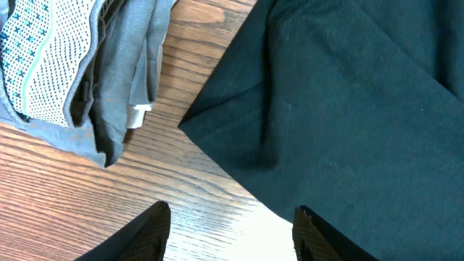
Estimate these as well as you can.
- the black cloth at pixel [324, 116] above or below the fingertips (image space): above
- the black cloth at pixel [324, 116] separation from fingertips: 11.8 centimeters
